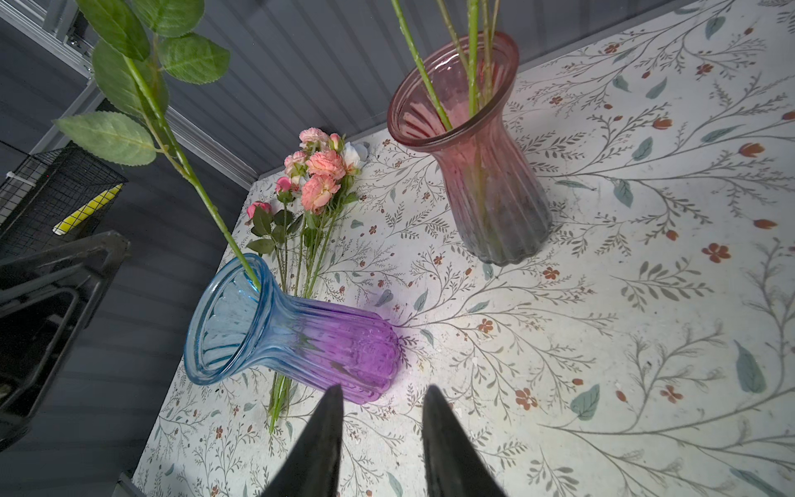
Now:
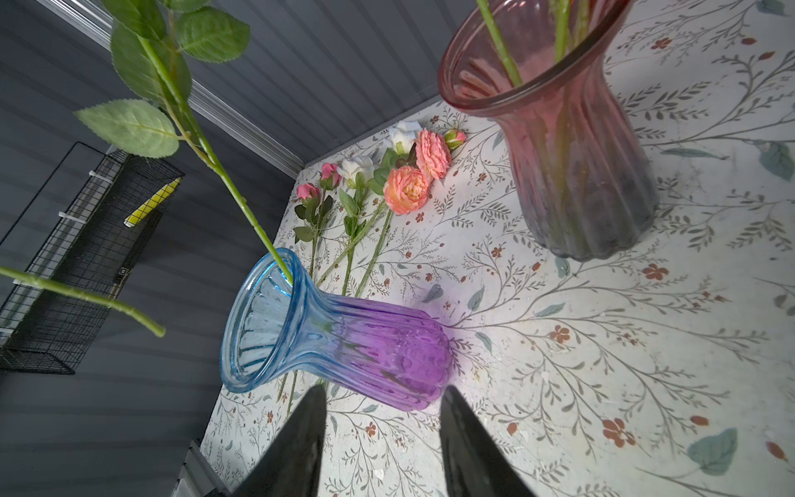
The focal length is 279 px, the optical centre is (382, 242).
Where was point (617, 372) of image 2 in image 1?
[525, 352]
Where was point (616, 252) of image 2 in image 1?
[525, 258]
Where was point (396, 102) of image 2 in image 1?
[352, 123]
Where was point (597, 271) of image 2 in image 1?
[512, 273]
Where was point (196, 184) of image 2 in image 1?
[138, 192]
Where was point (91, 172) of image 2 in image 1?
[9, 173]
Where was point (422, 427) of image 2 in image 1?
[374, 418]
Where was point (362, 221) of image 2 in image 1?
[320, 233]
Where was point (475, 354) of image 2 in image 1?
[420, 348]
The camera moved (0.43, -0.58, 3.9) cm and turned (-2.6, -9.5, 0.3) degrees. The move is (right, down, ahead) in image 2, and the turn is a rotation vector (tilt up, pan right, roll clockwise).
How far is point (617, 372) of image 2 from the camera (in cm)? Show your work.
Same point in image 1: (525, 352)
Lens distortion: small
Without the rotation = (525, 352) rotated by (2.6, 9.5, -0.3) degrees = (587, 348)
Disparity in x = 587 - 617 = -30 px
Pixels from centre = 587 - 382 = 205 px
Depth = (focal length * move right - pixels from centre * move ahead) / disparity = (279 * 0.43 - 205 * 3.9) / (-30) = (119.97 - 799.5) / (-30) = -679.53 / (-30) = 22.7 cm
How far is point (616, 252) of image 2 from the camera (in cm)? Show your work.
Same point in image 1: (525, 258)
Lens distortion: small
Without the rotation = (525, 258) rotated by (2.6, 9.5, -0.3) degrees = (589, 245)
Disparity in x = 589 - 616 = -27 px
Pixels from centre = 589 - 382 = 207 px
Depth = (focal length * move right - pixels from centre * move ahead) / disparity = (279 * 0.43 - 207 * 3.9) / (-27) = (119.97 - 807.3) / (-27) = -687.33 / (-27) = 25.5 cm
